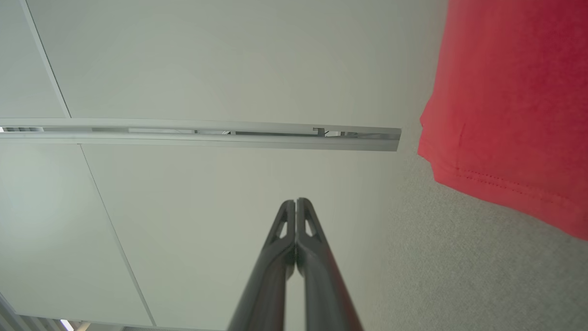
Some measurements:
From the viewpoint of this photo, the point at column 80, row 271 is 107.0 cm away.
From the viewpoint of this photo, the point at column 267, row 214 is 84.9 cm away.
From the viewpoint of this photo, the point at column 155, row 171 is 81.6 cm away.
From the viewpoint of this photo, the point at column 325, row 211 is 82.6 cm away.
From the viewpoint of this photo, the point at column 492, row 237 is 18.6 cm away.
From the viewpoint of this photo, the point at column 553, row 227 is 14.0 cm away.
